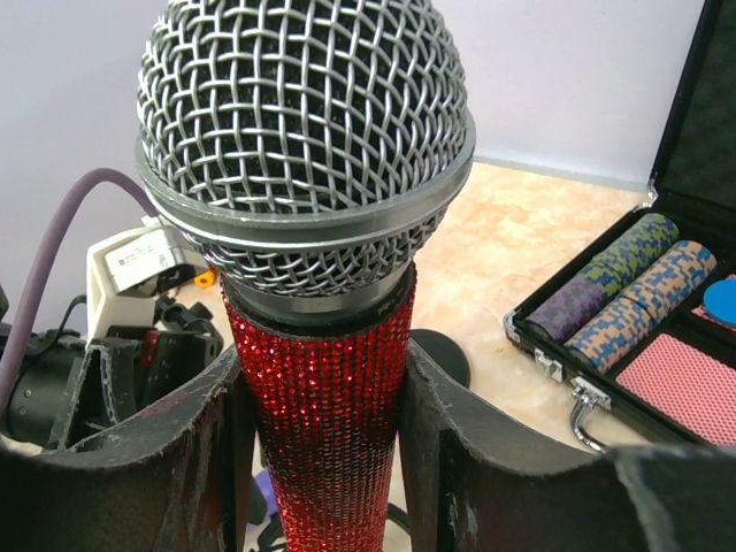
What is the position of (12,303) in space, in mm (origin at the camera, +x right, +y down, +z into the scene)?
(-520, 39, 694)

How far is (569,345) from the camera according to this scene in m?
0.43

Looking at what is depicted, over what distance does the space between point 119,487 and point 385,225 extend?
0.145 ft

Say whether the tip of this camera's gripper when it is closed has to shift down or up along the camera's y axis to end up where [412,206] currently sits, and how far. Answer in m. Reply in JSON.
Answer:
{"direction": "up", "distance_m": 0.031}

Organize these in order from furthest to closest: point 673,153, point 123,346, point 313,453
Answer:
point 673,153, point 123,346, point 313,453

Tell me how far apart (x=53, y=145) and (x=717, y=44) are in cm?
78.2

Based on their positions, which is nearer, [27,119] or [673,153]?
[673,153]

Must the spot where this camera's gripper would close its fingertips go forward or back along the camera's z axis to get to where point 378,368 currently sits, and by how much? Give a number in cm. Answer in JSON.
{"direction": "back", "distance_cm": 4.9}

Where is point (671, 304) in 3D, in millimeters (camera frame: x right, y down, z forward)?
(259, 24, 436)

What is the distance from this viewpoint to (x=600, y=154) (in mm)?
629

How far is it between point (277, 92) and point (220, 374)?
0.228ft

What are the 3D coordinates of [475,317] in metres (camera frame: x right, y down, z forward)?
(0.113, 0.045, 0.534)

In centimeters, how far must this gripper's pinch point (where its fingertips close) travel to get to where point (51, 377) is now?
18.6

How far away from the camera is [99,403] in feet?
0.71

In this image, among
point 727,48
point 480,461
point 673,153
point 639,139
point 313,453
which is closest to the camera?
point 480,461

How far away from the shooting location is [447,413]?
0.09 meters

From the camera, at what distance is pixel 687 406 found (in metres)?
0.39

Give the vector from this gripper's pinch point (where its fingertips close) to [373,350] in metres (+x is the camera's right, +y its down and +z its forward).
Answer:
(0.012, -0.007, -0.054)

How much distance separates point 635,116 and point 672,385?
320 mm

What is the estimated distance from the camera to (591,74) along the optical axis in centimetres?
56.7

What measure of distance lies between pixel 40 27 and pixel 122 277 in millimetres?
584

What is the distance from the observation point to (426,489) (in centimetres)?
10.0

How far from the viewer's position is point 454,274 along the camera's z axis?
58.7cm

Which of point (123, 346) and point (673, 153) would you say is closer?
point (123, 346)

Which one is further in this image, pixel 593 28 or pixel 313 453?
pixel 593 28

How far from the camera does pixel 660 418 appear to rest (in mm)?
368

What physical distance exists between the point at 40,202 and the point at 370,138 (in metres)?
0.78
